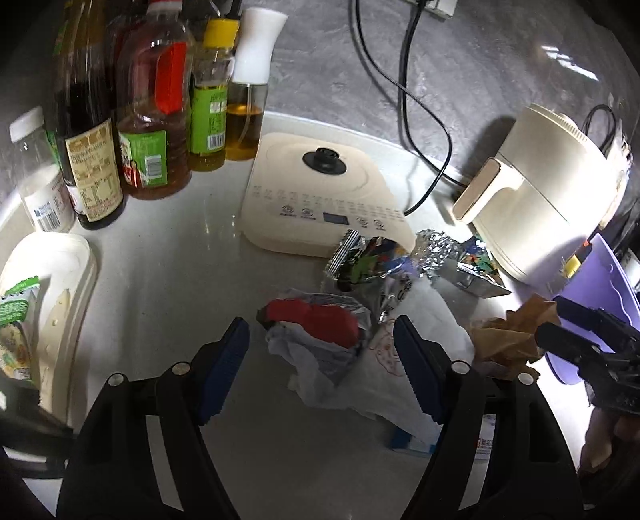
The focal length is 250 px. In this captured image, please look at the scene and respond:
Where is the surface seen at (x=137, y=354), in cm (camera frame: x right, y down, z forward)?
(-12.1, 6.5, 12.1)

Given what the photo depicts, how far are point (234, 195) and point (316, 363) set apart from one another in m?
0.200

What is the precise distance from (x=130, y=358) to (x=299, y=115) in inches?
14.63

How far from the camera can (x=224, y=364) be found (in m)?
0.078

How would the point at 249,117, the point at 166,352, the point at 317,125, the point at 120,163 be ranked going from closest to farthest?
the point at 166,352 < the point at 120,163 < the point at 249,117 < the point at 317,125

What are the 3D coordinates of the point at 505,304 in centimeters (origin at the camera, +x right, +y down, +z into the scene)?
(25.2, 6.4, 26.0)

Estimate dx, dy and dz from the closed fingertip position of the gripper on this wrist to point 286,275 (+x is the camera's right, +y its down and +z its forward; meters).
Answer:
(-0.027, -0.020, 0.070)

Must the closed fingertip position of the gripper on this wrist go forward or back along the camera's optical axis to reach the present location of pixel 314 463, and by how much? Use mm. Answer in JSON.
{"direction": "back", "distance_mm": 21}

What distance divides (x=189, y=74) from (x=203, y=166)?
120 mm

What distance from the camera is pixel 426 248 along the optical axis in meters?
0.236

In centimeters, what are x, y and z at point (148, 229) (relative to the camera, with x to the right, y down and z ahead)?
(-16.0, -2.6, 19.0)

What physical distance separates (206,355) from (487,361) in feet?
0.612

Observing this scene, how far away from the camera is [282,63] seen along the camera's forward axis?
0.268 m

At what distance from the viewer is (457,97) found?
29.9cm

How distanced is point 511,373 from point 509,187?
278mm

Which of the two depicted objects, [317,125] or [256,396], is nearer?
[256,396]

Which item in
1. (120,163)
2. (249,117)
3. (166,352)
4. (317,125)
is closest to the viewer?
(166,352)

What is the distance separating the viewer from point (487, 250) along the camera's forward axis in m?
0.226

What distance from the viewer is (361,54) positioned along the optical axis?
0.259 meters

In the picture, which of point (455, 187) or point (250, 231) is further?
point (455, 187)

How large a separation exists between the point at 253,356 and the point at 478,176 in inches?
13.96

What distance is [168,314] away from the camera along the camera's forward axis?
148mm

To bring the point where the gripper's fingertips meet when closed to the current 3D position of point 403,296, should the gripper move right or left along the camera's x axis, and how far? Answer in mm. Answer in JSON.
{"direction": "right", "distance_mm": 61}

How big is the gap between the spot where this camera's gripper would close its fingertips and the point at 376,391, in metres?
0.062

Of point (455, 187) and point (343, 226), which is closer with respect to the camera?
point (343, 226)

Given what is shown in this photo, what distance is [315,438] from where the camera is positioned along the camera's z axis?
0.400 feet

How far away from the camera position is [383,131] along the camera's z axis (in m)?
0.357
